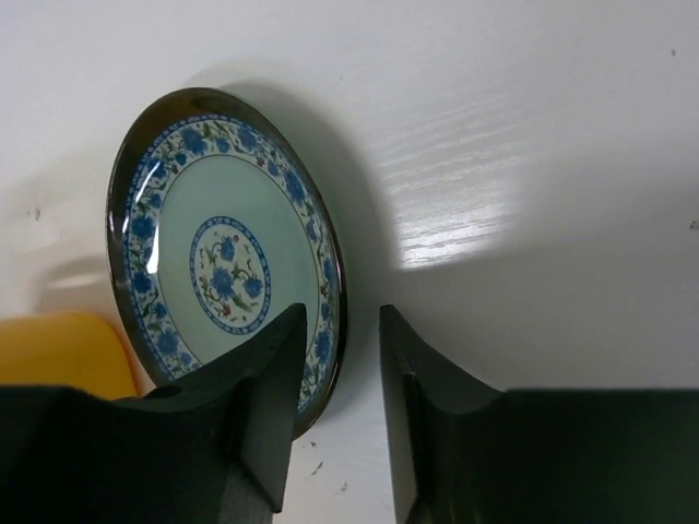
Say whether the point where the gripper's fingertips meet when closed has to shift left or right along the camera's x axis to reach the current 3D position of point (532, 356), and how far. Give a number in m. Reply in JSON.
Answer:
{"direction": "right", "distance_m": 0.056}

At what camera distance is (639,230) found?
103 mm

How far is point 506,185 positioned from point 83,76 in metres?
0.24

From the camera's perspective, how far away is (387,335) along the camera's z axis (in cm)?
11.7

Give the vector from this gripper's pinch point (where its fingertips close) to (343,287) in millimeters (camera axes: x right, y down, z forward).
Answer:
(1, -10, -6)

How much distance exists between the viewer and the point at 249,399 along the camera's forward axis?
0.250 ft

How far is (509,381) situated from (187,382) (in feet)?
0.30

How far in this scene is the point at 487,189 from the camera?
122 millimetres

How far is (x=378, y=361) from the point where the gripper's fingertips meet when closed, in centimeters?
2.3

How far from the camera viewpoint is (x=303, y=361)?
14.1cm

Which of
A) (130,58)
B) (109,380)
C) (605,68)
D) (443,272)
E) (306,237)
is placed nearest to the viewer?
(605,68)

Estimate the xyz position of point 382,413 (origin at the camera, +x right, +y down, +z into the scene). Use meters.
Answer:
(0.009, 0.057, 0.157)

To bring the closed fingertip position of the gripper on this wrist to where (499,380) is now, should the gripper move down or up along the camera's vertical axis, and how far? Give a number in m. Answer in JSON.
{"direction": "down", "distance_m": 0.018}

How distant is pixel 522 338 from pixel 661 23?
8.3cm

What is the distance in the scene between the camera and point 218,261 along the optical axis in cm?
19.1

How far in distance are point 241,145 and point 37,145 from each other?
0.667 ft

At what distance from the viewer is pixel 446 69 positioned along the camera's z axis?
0.12 meters

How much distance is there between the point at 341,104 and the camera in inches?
5.66

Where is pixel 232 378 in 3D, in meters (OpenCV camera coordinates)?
(-0.024, 0.023, 0.082)

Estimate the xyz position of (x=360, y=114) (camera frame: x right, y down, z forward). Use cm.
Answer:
(0.1, -4.8, 14.0)

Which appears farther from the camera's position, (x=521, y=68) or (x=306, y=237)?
(x=306, y=237)

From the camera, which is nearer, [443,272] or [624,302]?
[624,302]

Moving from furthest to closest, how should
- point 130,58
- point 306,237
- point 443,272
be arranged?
point 130,58 → point 306,237 → point 443,272

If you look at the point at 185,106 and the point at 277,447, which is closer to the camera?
the point at 277,447

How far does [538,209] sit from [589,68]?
3.6 centimetres

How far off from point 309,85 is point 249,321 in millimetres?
100

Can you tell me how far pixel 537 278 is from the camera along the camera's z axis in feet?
0.39
